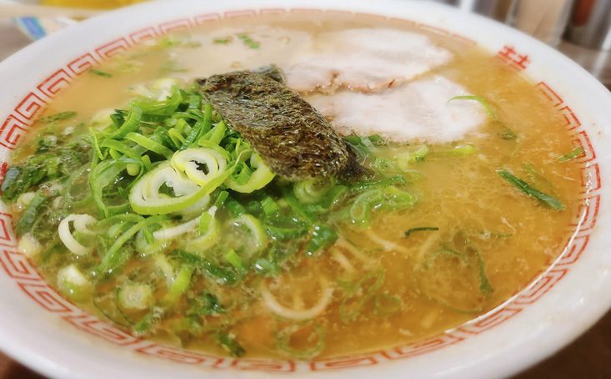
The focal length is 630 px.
Is the chashu pork slice at (405, 112) farther from the camera than the nori seaweed sheet at (279, 124)? Return a boolean. True
how much behind the spot at pixel (593, 285) is the spot at pixel (242, 162)
In millimetres, please. A rough figure will do. 35 millimetres.
Need depth of the spot at pixel (482, 163) from the camera. In millimetres, please. A rough figure will do. 210 millimetres.
